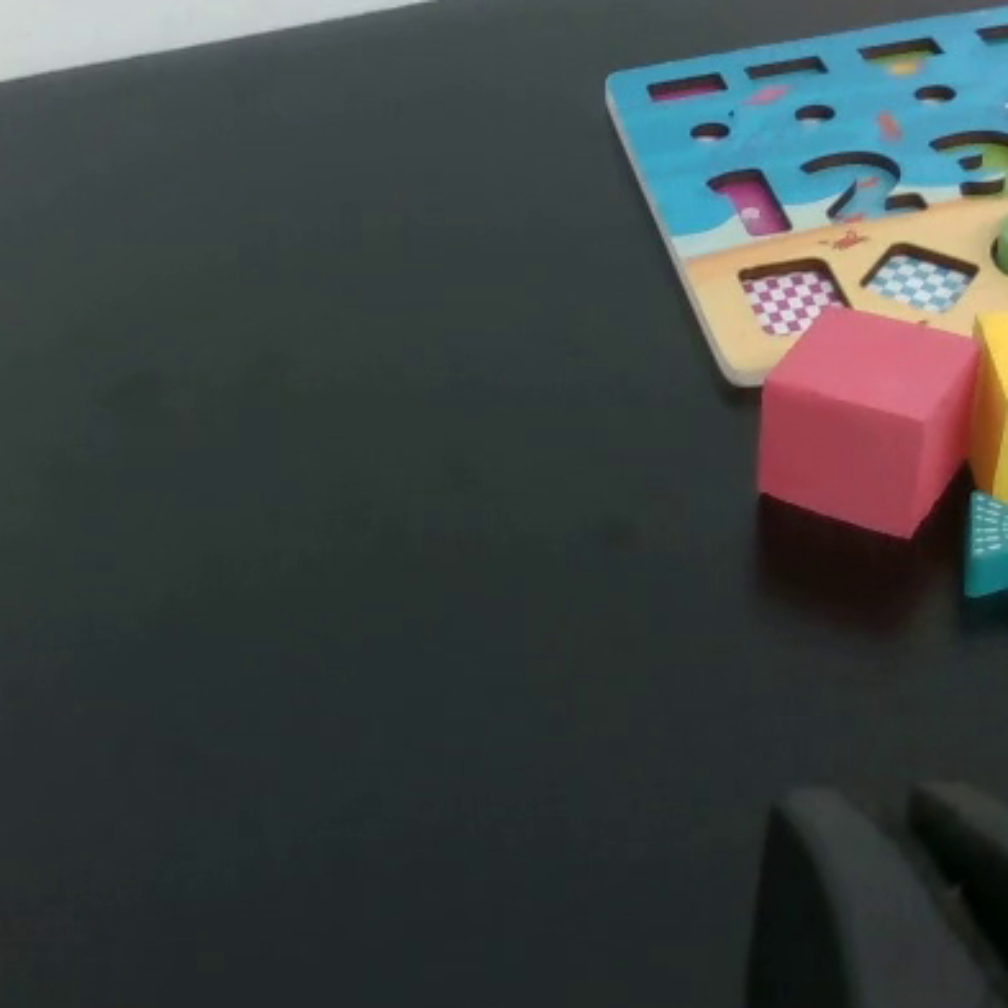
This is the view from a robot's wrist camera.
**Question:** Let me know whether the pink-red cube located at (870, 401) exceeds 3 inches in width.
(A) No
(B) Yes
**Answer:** A

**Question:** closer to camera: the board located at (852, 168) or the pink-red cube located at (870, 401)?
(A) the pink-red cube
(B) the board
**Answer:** A

